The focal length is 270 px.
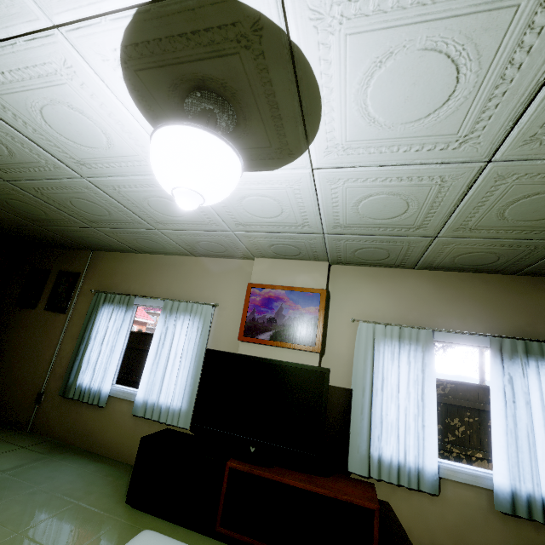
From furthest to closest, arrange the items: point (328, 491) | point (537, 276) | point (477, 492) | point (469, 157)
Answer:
point (537, 276) → point (477, 492) → point (328, 491) → point (469, 157)

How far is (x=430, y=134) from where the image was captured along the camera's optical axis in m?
1.42

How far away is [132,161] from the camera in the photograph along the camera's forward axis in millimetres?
2041

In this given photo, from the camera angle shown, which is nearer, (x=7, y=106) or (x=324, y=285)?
(x=7, y=106)

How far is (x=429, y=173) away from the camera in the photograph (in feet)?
5.56

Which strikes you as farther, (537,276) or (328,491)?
(537,276)

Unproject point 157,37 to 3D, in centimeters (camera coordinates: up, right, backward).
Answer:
(100, -49, -116)

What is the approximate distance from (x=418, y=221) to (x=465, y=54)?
1354mm

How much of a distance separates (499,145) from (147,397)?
167 inches

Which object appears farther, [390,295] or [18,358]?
[18,358]

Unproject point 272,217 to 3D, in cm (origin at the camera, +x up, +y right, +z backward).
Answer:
(52, 0, -256)

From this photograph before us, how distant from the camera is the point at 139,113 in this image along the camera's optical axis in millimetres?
1584

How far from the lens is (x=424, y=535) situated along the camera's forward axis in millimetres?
2537

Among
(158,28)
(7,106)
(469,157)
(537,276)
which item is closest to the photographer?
(158,28)

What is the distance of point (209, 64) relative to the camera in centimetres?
124

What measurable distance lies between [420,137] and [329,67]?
63 centimetres

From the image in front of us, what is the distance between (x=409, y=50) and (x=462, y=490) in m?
3.52

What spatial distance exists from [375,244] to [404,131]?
1480 millimetres

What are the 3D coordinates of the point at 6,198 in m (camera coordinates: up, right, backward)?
(0.83, -3.01, -3.08)

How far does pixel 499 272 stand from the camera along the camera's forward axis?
2.98 meters

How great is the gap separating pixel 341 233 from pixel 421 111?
4.64 feet

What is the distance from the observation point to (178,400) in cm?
346

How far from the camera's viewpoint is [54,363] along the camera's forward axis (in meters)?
4.18
